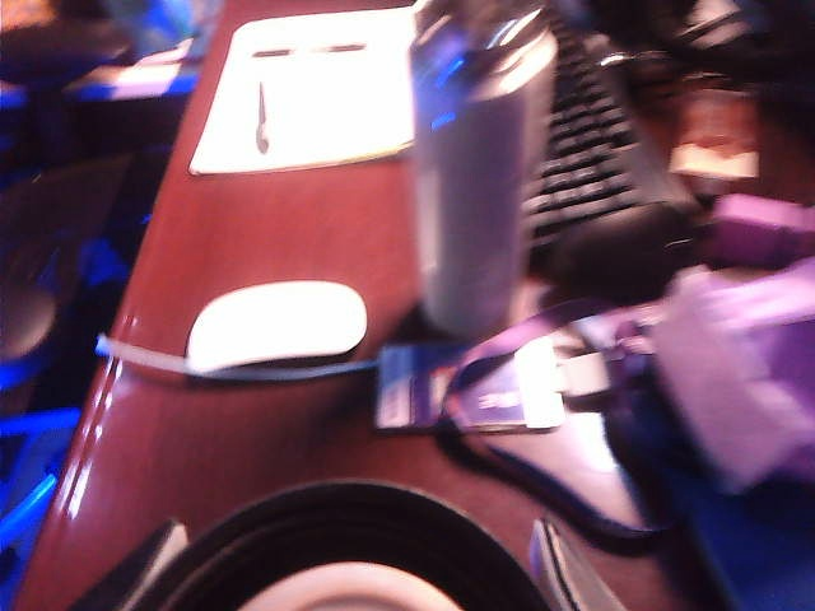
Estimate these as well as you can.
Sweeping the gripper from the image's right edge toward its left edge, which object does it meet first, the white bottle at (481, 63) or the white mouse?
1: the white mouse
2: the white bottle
2
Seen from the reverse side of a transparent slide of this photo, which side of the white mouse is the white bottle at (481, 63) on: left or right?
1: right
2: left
2
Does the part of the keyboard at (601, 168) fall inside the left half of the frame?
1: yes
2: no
2
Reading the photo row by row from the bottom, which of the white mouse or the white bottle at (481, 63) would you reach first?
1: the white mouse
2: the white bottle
1
